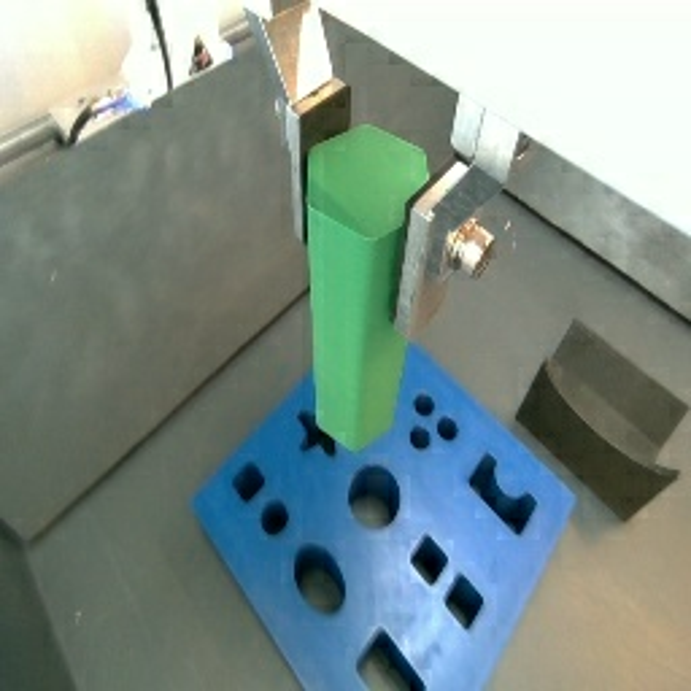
**Question:** i need the depth for the green peg located at column 360, row 284
Use centimetres. Just the number.
**Answer:** 13.0

**Question:** is the dark curved block located at column 603, row 414 nearer to camera compared to the blue block located at column 408, row 530
Return a boolean.
**Answer:** False

**Question:** Pick the nearer of the surface at column 103, row 530 and the surface at column 403, row 619.
**Answer:** surface at column 403, row 619

**Question:** Is it the case that the surface at column 228, row 668 lies farther from the camera than the surface at column 330, row 122? Return a boolean.
**Answer:** True

**Question:** Tell me: the surface at column 578, row 184 or the surface at column 390, row 311, which is nearer the camera?
**Answer:** surface at column 390, row 311

